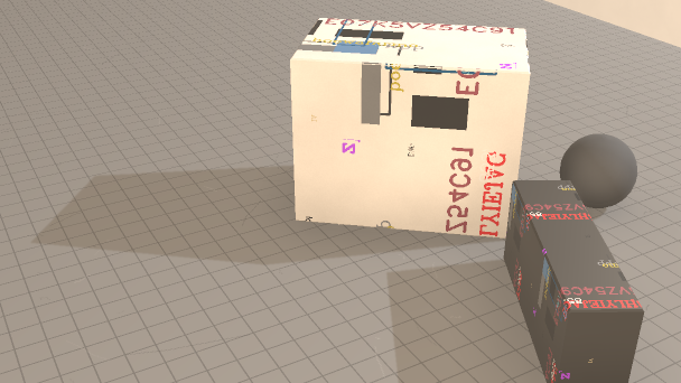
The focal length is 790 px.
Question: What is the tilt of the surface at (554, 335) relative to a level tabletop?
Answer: About 90°.

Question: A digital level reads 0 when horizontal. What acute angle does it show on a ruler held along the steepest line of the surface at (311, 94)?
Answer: About 90°.

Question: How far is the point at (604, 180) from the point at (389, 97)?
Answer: About 131 mm.

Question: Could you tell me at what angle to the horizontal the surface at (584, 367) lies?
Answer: About 90°.

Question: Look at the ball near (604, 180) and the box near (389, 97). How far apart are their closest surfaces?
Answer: About 27 mm.

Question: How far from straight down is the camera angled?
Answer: About 61°.

